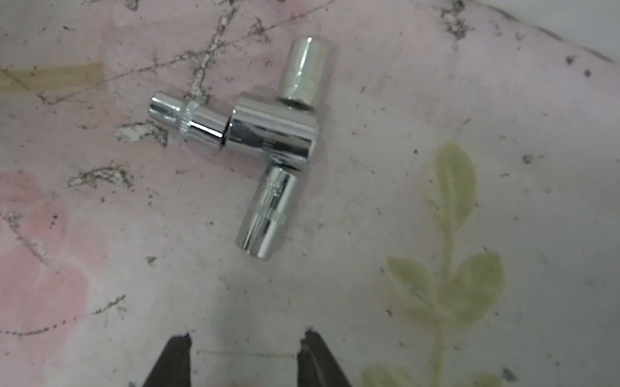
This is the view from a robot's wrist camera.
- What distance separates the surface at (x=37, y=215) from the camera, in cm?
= 11.2
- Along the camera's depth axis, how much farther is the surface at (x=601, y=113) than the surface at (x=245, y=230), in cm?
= 2.4
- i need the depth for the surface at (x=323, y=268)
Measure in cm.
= 12.6
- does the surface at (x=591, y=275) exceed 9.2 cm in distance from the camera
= yes
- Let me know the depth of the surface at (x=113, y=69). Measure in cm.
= 11.6
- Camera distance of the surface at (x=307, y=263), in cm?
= 12.6
